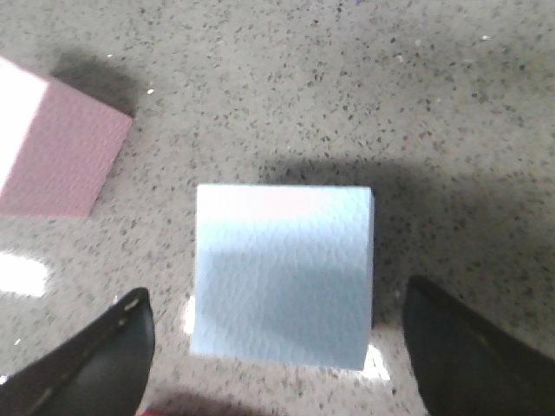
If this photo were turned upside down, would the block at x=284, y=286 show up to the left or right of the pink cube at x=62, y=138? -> Left
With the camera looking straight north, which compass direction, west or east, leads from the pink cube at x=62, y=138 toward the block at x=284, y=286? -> East
